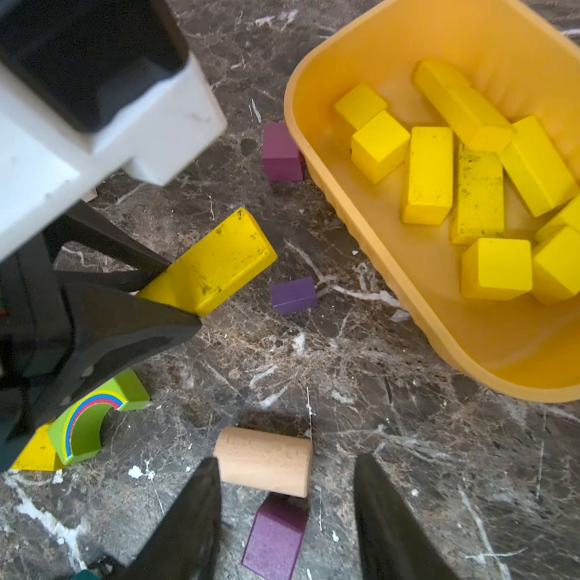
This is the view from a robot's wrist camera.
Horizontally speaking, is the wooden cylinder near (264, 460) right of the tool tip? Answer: Nope.
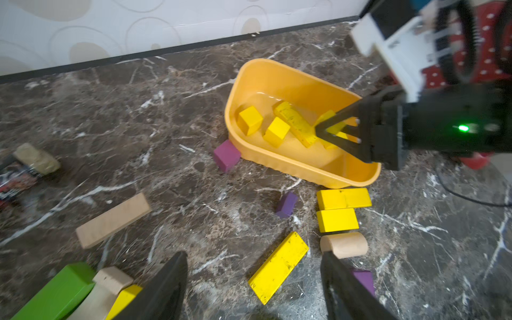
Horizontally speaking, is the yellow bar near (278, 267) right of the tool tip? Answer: Yep.
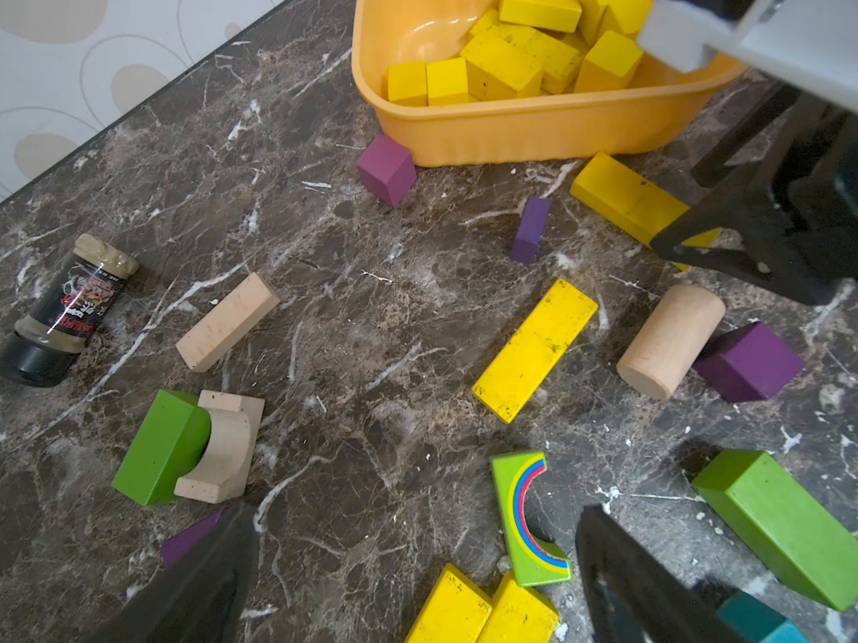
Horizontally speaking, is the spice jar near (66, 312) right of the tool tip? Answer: Nope.
